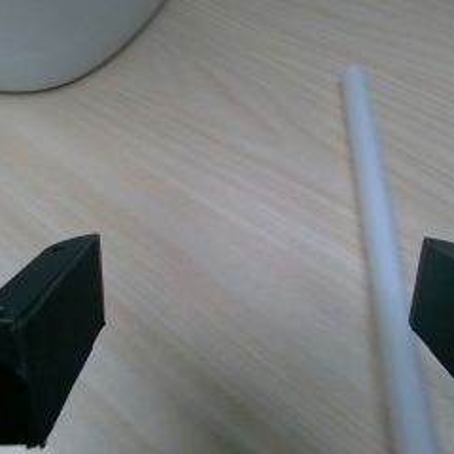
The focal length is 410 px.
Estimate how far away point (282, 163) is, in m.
0.189
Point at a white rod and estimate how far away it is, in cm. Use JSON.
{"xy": [411, 417], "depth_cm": 13.5}
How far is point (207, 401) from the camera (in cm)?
13.6
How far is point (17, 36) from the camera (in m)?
0.180
